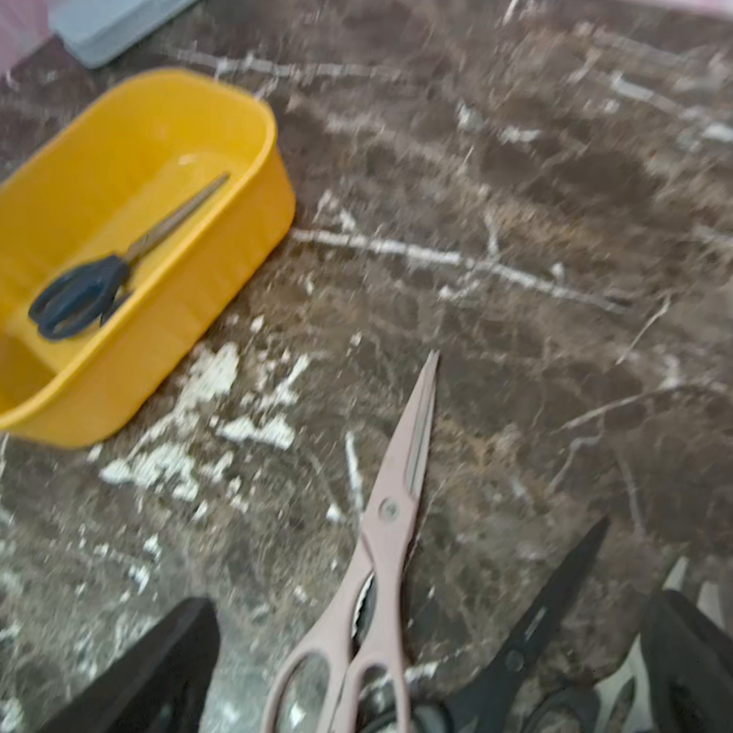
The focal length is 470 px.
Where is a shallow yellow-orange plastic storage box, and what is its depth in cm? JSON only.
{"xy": [174, 127], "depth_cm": 37.3}
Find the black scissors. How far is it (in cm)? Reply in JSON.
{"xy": [476, 708], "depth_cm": 20.3}
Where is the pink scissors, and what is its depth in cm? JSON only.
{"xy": [393, 505], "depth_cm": 24.0}
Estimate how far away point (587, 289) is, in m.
0.284
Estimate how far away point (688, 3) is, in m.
0.406
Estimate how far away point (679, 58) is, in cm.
35.7
